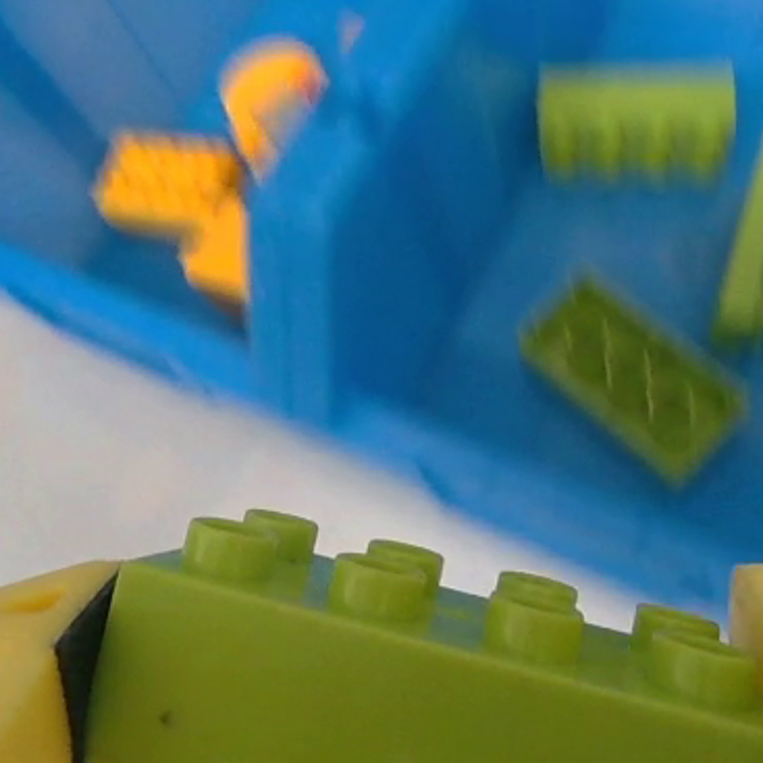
[request] Do you know how wide the lime green lego at (666, 402) is, in mm?
[reply] Somewhere near 34 mm.
[request] Looking at this picture, how long is the lime green lego at (666, 402), in mm?
[reply] 64 mm, roughly.
